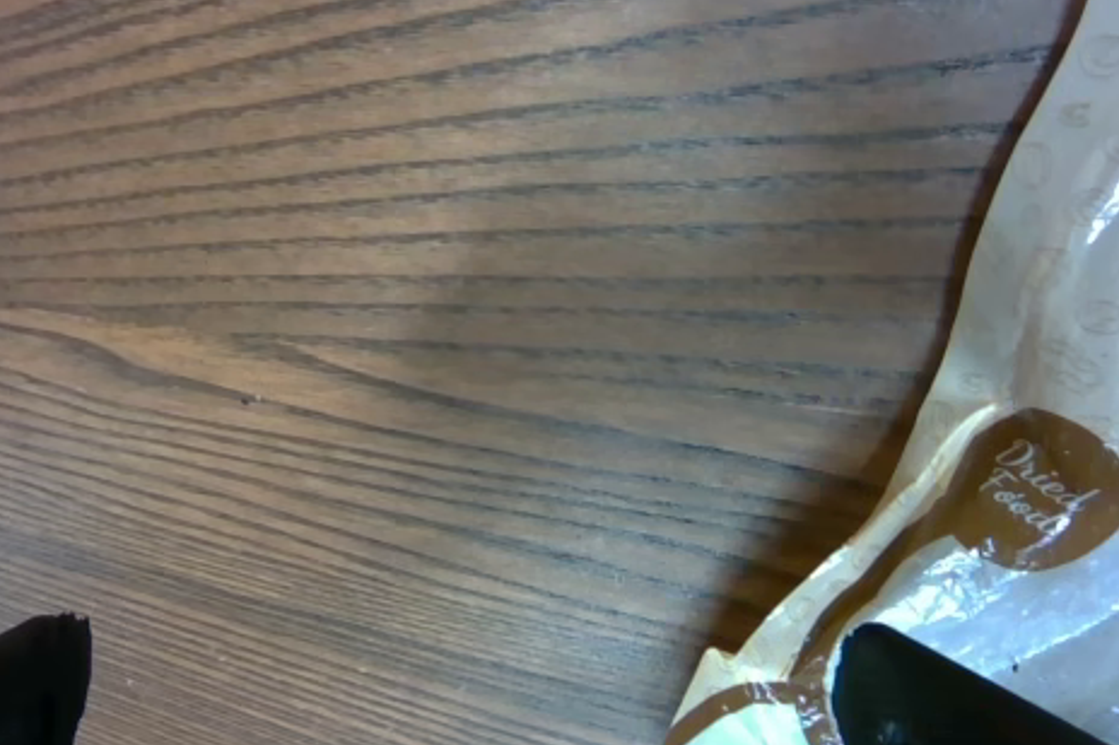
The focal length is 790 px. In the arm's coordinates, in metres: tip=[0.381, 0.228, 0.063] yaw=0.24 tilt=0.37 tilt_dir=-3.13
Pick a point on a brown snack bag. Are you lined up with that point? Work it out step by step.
Brown snack bag: at (1043, 555)
Where the gripper would land: (591, 438)
Error right in the picture ≈ 0.070 m
Error up in the picture ≈ 0.004 m
Picture right, in the arm's axes = (cos(yaw), sin(yaw)) = (cos(0.24), sin(0.24)) = (0.971, 0.238)
Picture up, in the arm's axes = (-sin(yaw), cos(yaw)) = (-0.238, 0.971)
Move = error right × picture right + error up × picture up = 0.070 × (0.971, 0.238) + 0.004 × (-0.238, 0.971) = (0.067, 0.021) m
New position = tip + move = (0.381, 0.228) + (0.067, 0.021) = (0.448, 0.249) m
Distance to move = √(0.067² + 0.021²) = 0.070 m
Lined up (within 0.02 m)? 0.070 ≥ 0.02, so no
